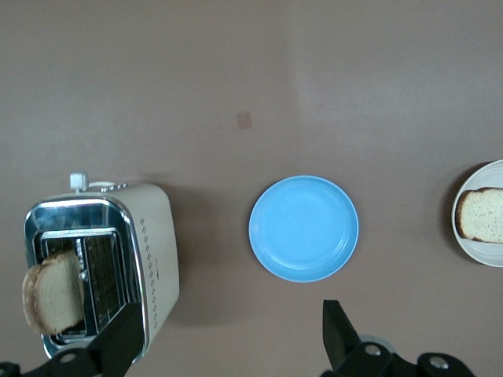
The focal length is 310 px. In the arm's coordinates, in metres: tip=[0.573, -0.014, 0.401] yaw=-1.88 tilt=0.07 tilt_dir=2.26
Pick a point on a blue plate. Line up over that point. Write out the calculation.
Blue plate: at (302, 231)
Spot straight below the gripper: (256, 193)
Offset right in the image ≈ 0.086 m
Offset up in the image ≈ -0.071 m
Image right, in the arm's axes = (cos(yaw), sin(yaw)) = (cos(-1.88), sin(-1.88)) = (-0.304, -0.953)
Image up, in the arm's axes = (-sin(yaw), cos(yaw)) = (0.953, -0.304)
Move = offset right × image right + offset up × image up = 0.086 × (-0.304, -0.953) + (-0.071) × (0.953, -0.304) = (-0.094, -0.060) m
Goal = tip + move = (0.573, -0.014) + (-0.094, -0.060) = (0.479, -0.074) m
Distance to move = √((-0.094)² + (-0.060)²) = 0.112 m
Lined up already (within 0.02 m)? 0.112 ≥ 0.02, so no
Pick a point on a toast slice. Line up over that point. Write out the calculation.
Toast slice: at (53, 287)
Spot straight below the gripper: (256, 193)
Offset right in the image ≈ -0.255 m
Offset up in the image ≈ -0.087 m
Image right, in the arm's axes = (cos(yaw), sin(yaw)) = (cos(-1.88), sin(-1.88)) = (-0.304, -0.953)
Image up, in the arm's axes = (-sin(yaw), cos(yaw)) = (0.953, -0.304)
Move = offset right × image right + offset up × image up = -0.255 × (-0.304, -0.953) + (-0.087) × (0.953, -0.304) = (-0.005, 0.269) m
Goal = tip + move = (0.573, -0.014) + (-0.005, 0.269) = (0.568, 0.255) m
Distance to move = √((-0.005)² + 0.269²) = 0.269 m
Lined up already (within 0.02 m)? 0.269 ≥ 0.02, so no
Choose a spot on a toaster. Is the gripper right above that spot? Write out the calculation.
Toaster: at (118, 228)
Spot straight below the gripper: (256, 193)
Offset right in the image ≈ -0.175 m
Offset up in the image ≈ -0.016 m
Image right, in the arm's axes = (cos(yaw), sin(yaw)) = (cos(-1.88), sin(-1.88)) = (-0.304, -0.953)
Image up, in the arm's axes = (-sin(yaw), cos(yaw)) = (0.953, -0.304)
Move = offset right × image right + offset up × image up = -0.175 × (-0.304, -0.953) + (-0.016) × (0.953, -0.304) = (0.038, 0.172) m
Goal = tip + move = (0.573, -0.014) + (0.038, 0.172) = (0.611, 0.158) m
Distance to move = √(0.038² + 0.172²) = 0.176 m
Lined up (within 0.02 m)? 0.176 ≥ 0.02, so no
